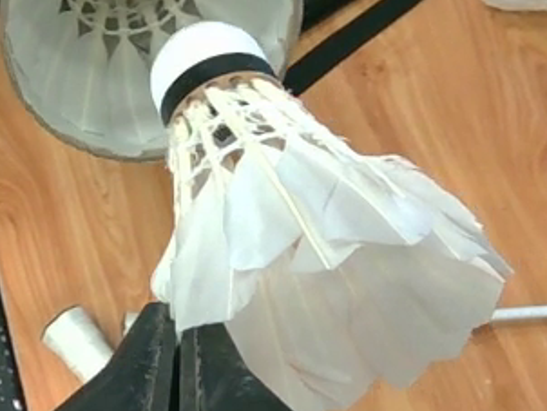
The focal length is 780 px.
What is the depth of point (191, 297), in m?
0.12
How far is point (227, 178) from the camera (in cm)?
13.3
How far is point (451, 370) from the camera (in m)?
0.44
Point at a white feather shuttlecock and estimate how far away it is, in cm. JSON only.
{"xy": [330, 256], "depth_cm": 12.0}
